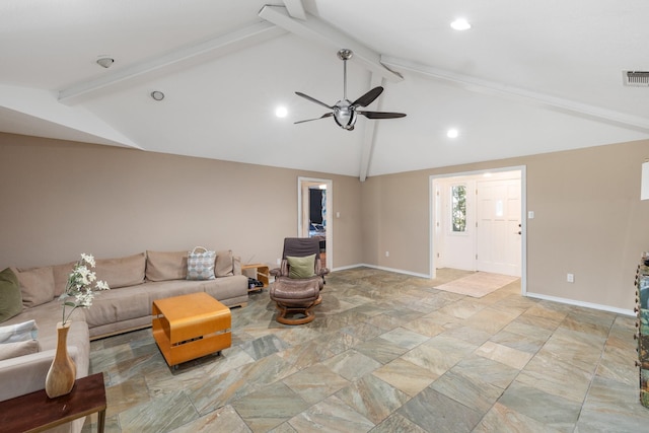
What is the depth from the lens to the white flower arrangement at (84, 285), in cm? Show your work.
Opposite edges: (61, 323), (106, 281)
Real size across the line of sight ~ 33.1 cm
Size in pixels = sqrt((106 - 61)**2 + (323 - 281)**2) = 62 px
Focal length ~ 280 px
Distance from the camera = focal length * real size / size in pixels = 280 * 33.1 / 62 = 149.5 cm
